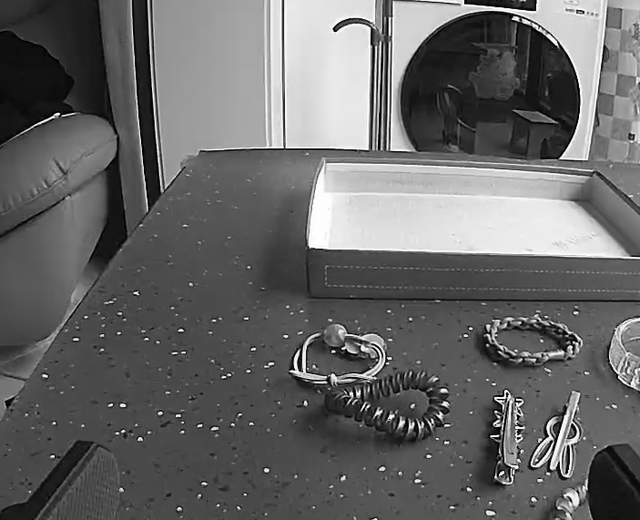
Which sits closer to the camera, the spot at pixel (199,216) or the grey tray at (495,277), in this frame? That's the grey tray at (495,277).
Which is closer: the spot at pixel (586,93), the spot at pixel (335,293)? the spot at pixel (335,293)
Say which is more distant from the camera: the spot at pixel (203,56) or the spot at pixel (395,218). It's the spot at pixel (203,56).
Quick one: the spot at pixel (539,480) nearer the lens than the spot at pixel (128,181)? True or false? True
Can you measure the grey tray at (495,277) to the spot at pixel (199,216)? Around 28.5 centimetres.
